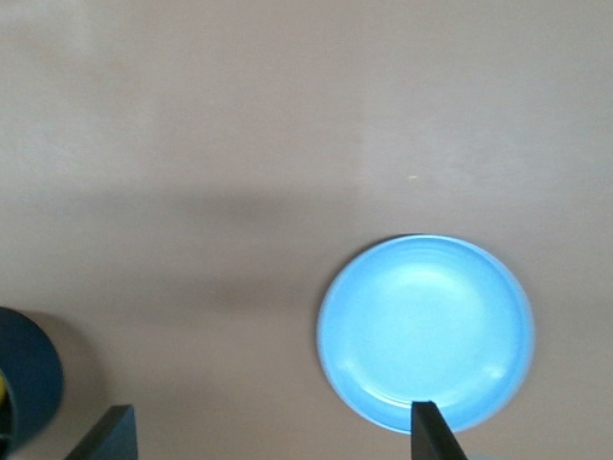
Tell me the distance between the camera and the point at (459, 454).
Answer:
4.5 inches
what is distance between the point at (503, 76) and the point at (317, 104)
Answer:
6.8 inches
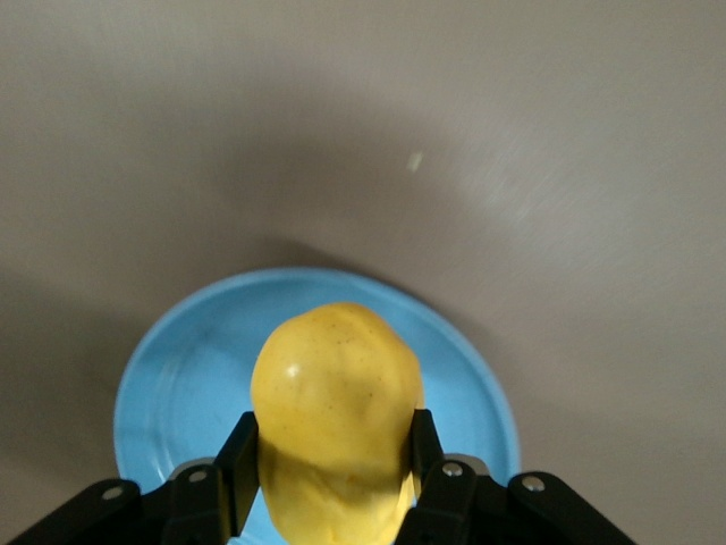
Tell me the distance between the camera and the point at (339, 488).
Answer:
5.1 inches
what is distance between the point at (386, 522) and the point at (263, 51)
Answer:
7.6 inches
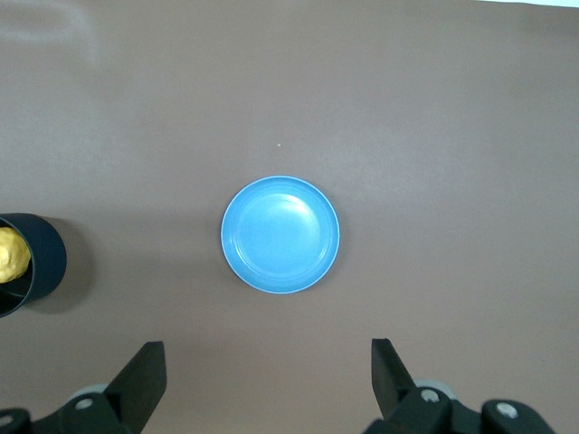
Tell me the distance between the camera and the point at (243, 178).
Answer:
23.6 inches
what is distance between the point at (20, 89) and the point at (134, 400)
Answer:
27.5 inches
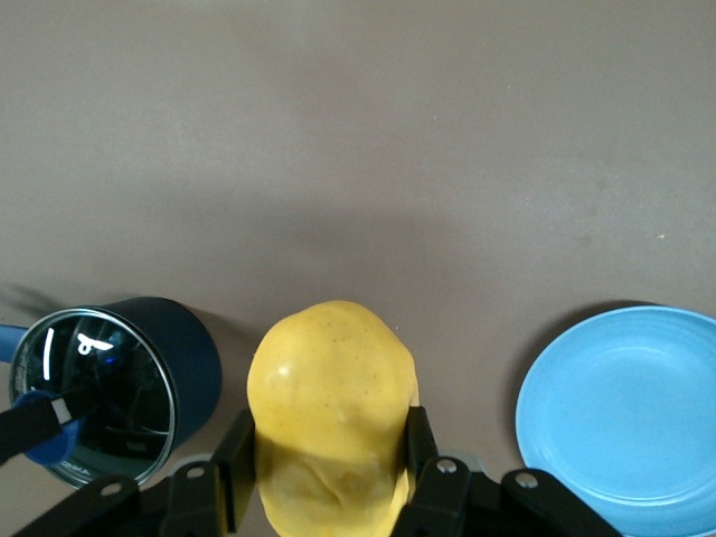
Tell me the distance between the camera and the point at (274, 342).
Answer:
5.4 inches
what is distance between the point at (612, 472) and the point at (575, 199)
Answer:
9.3 inches
